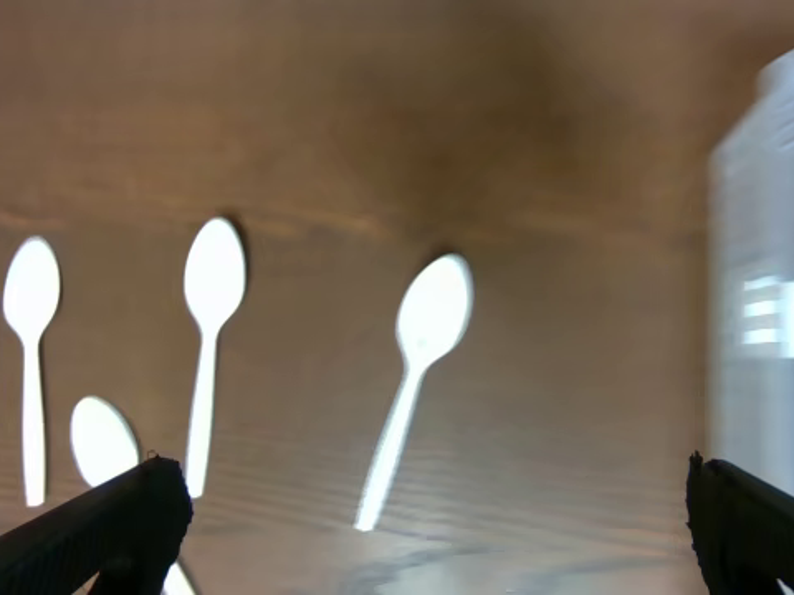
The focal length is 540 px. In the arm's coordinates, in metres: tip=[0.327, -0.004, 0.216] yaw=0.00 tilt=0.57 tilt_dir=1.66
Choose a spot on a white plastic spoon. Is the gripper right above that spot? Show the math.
White plastic spoon: pixel (101, 435)
Where the gripper would land: (451, 399)
Gap right in the image ~ -0.218 m
Gap up in the image ~ -0.026 m
Image right, in the arm's axes = (cos(yaw), sin(yaw)) = (cos(0.00), sin(0.00)) = (1.000, 0.000)
Image up, in the arm's axes = (-sin(yaw), cos(yaw)) = (0.000, 1.000)
Move = gap right * image right + gap up * image up = -0.218 * (1.000, 0.000) + (-0.026) * (0.000, 1.000) = (-0.218, -0.026) m
Target = tip + move = (0.327, -0.004) + (-0.218, -0.026) = (0.109, -0.030) m
Length of the move = sqrt((-0.218)**2 + (-0.026)**2) = 0.220 m
Lined up (within 0.02 m)? 0.220 >= 0.02, so no
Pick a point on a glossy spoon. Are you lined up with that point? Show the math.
Glossy spoon: pixel (215, 270)
Where the gripper would land: (451, 399)
Gap right in the image ~ -0.147 m
Gap up in the image ~ 0.078 m
Image right, in the arm's axes = (cos(yaw), sin(yaw)) = (cos(0.00), sin(0.00)) = (1.000, 0.000)
Image up, in the arm's axes = (-sin(yaw), cos(yaw)) = (0.000, 1.000)
Move = gap right * image right + gap up * image up = -0.147 * (1.000, 0.000) + 0.078 * (0.000, 1.000) = (-0.147, 0.078) m
Target = tip + move = (0.327, -0.004) + (-0.147, 0.078) = (0.180, 0.074) m
Length of the move = sqrt((-0.147)**2 + 0.078**2) = 0.166 m
Lined up (within 0.02 m)? 0.166 >= 0.02, so no
